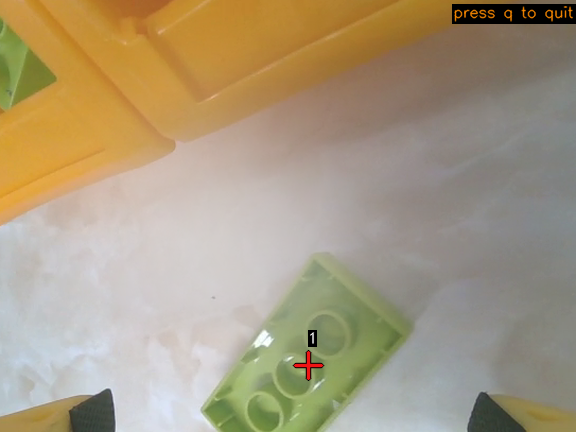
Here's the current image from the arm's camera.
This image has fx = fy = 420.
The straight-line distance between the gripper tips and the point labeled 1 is 0.02 meters.
